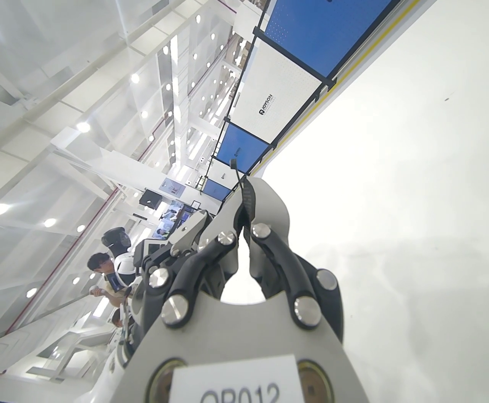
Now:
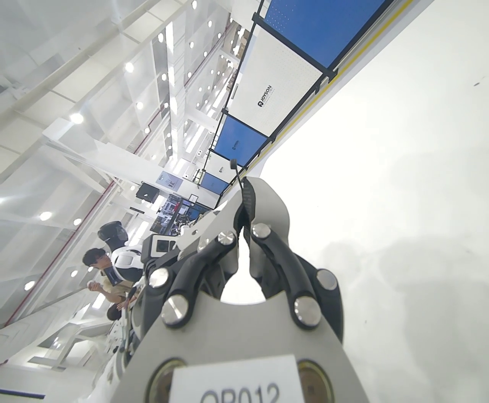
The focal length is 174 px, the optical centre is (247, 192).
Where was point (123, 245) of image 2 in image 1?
[125, 251]
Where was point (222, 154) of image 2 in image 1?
[224, 161]
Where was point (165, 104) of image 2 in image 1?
[169, 113]
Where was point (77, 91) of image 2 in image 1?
[85, 102]
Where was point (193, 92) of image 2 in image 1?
[196, 101]
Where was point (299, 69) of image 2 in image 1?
[299, 78]
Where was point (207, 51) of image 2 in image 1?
[210, 62]
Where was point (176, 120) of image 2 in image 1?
[180, 128]
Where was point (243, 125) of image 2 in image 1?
[245, 133]
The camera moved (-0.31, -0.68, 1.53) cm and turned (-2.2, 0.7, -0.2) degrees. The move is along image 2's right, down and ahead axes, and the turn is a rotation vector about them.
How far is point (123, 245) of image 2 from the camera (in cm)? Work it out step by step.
In image 1: (125, 251)
Lens distortion: small
Without the rotation = (125, 251) rotated by (2.2, -0.7, 0.2) degrees = (123, 244)
Disparity in y = 244 - 245 = -1 px, too small to triangulate
Depth ~ 155.0 cm
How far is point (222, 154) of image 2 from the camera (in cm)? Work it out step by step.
In image 1: (224, 161)
Lens distortion: small
Without the rotation = (224, 161) rotated by (2.2, -0.7, 0.2) degrees = (222, 154)
Disparity in x = 222 - 222 = 0 px, too small to triangulate
Depth ~ 400.5 cm
